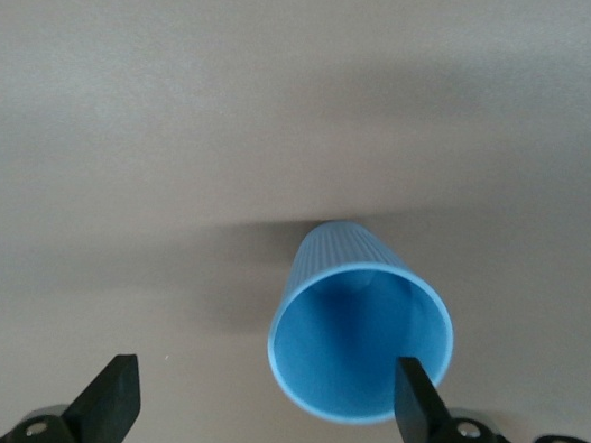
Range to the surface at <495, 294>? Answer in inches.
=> ~12.0 inches.
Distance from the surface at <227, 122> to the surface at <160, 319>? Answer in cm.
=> ~14.6 centimetres.
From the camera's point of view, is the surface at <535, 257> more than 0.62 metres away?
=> No.
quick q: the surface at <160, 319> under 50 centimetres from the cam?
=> Yes.
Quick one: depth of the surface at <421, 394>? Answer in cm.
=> ~12.4 centimetres.
